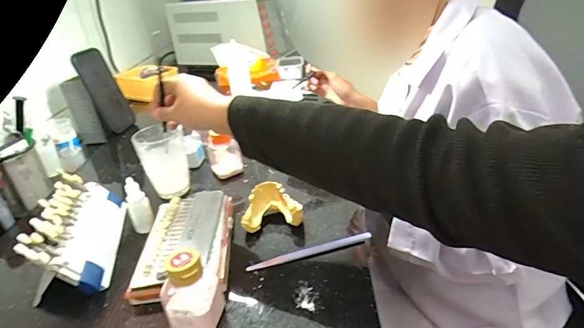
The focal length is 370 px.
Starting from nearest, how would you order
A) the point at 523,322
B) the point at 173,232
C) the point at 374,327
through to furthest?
the point at 374,327 < the point at 173,232 < the point at 523,322

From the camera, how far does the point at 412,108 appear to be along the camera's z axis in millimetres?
525

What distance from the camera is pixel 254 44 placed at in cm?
112.9

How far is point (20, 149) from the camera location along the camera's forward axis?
54.3 cm

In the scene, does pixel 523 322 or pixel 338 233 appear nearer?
pixel 338 233

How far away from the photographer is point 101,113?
75.1 cm

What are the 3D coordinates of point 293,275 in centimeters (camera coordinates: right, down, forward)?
(0.2, 11.4, 38.0)

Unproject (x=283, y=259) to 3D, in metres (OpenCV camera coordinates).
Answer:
(-0.009, 0.102, 0.400)

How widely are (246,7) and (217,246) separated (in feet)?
2.718

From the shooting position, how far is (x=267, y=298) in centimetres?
35.6

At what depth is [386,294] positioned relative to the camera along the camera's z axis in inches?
23.71

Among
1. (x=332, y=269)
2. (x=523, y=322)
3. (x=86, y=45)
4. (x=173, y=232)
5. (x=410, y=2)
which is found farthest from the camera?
(x=86, y=45)

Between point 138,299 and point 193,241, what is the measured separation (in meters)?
0.075

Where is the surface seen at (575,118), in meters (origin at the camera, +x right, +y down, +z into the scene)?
(0.339, -0.054, 0.446)

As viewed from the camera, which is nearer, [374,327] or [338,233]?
[374,327]

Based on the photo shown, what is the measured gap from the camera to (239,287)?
1.223ft

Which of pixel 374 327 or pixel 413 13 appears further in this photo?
pixel 413 13

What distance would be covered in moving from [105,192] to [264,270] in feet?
0.850

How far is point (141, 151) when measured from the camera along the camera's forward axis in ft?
1.661

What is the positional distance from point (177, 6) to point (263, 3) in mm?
269

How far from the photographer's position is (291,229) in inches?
17.46

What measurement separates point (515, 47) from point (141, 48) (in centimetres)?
129.9

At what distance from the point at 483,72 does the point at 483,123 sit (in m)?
0.058
